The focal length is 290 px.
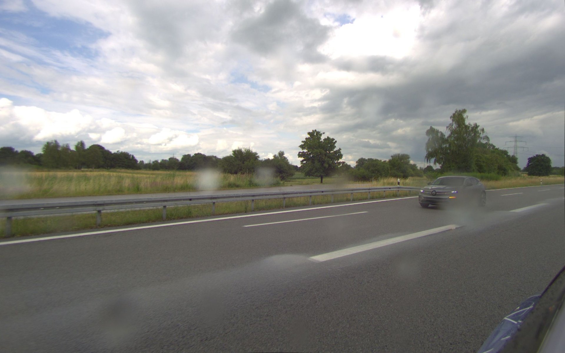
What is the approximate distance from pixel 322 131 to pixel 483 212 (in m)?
42.4

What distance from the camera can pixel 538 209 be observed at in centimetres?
1231

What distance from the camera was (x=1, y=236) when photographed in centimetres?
738

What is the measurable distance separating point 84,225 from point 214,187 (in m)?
14.7

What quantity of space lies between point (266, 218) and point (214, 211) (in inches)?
108

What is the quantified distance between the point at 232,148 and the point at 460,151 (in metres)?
57.5

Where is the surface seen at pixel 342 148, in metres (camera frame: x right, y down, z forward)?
(11.22, -4.26, 51.49)

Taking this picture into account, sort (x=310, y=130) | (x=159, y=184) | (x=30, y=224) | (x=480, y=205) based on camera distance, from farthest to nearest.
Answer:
(x=310, y=130) → (x=159, y=184) → (x=480, y=205) → (x=30, y=224)

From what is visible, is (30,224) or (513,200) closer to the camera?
(30,224)

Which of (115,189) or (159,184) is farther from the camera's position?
(159,184)

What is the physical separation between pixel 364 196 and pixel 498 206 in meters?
7.55

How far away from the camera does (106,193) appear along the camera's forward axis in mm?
17281

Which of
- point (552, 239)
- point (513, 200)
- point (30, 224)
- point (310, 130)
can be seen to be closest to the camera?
point (552, 239)

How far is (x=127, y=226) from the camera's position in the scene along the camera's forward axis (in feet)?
27.8

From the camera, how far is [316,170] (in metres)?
50.5

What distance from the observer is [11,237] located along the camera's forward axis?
6.98m

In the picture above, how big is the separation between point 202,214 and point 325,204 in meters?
6.52

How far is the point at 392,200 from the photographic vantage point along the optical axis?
1723 cm

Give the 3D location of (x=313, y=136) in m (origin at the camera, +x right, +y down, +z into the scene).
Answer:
(6.08, -6.06, 50.85)

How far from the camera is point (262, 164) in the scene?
2595 inches

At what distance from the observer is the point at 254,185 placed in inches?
1042

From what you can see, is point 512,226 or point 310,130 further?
point 310,130

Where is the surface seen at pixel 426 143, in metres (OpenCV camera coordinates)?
(38.66, -7.52, 76.27)
